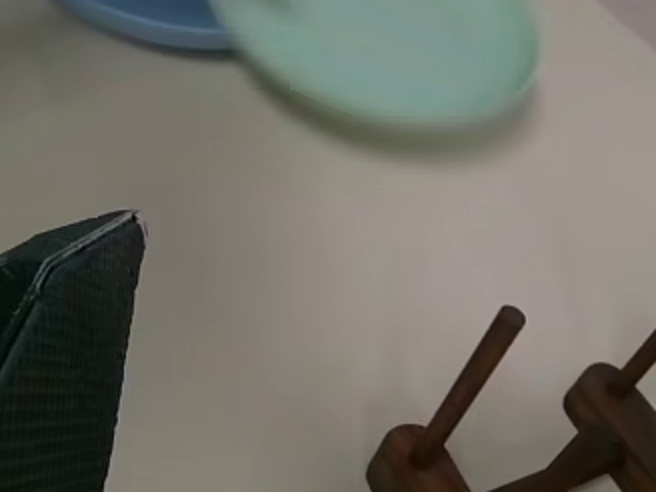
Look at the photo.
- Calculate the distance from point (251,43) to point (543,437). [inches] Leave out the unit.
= 9.2
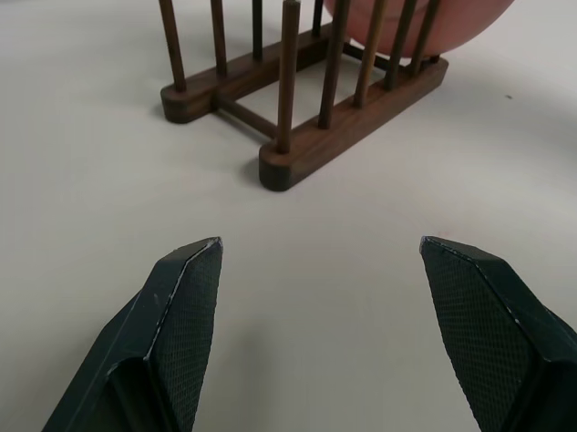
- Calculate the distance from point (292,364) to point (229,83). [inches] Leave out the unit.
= 8.3
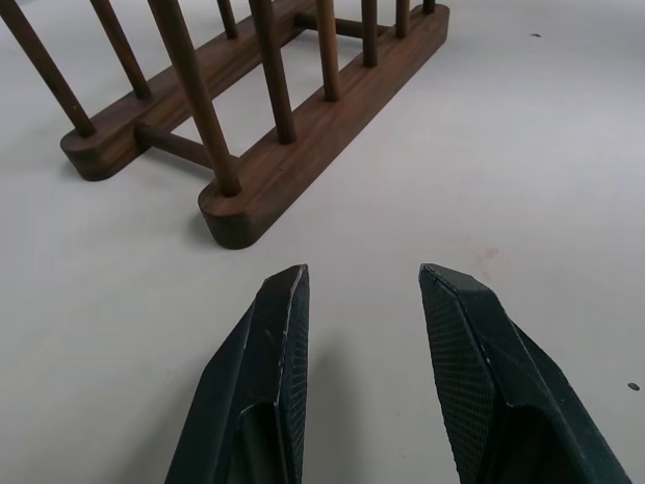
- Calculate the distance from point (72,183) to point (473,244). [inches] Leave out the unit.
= 7.9
